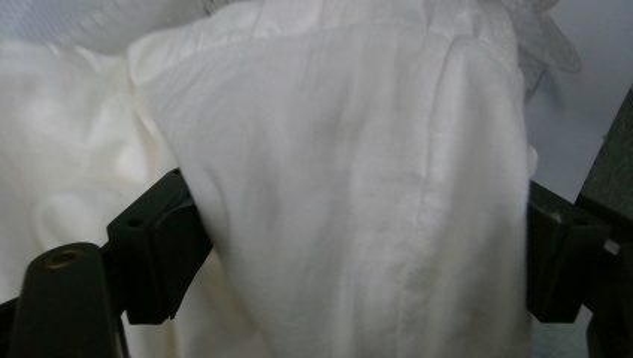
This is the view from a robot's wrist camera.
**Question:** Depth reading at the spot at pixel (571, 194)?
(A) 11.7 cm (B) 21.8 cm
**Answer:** (B) 21.8 cm

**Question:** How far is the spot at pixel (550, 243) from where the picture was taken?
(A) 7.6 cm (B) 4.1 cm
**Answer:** (A) 7.6 cm

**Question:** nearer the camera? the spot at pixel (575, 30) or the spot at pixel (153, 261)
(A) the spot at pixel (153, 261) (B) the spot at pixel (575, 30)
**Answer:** (A) the spot at pixel (153, 261)

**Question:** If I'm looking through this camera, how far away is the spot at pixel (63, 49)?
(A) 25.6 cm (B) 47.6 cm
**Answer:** (A) 25.6 cm

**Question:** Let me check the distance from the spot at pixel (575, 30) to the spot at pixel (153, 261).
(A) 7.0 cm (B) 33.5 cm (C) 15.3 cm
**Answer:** (B) 33.5 cm

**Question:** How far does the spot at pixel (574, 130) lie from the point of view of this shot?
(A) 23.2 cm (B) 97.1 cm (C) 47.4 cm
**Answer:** (A) 23.2 cm

